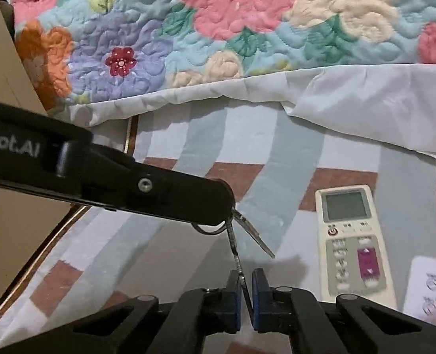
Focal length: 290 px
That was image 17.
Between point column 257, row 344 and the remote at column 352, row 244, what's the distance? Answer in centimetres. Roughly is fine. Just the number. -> 10
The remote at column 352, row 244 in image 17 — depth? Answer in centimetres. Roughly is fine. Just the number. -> 20
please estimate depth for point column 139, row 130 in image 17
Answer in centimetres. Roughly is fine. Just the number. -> 47
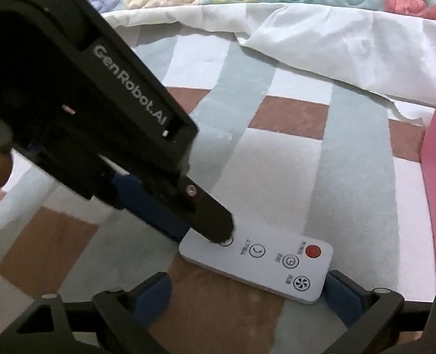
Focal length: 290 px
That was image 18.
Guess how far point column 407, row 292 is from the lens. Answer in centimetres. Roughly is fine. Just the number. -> 14
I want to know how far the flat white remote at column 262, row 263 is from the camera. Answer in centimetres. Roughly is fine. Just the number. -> 16
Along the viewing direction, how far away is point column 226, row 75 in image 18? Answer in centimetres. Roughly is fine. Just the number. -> 34
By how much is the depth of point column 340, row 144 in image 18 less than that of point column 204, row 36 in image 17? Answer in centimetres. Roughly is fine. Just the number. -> 12
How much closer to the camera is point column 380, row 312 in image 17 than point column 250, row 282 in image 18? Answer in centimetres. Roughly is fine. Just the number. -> 8
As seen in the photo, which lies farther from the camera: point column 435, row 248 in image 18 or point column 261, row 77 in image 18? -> point column 261, row 77 in image 18
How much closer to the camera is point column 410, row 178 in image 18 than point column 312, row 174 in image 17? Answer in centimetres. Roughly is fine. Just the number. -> 10
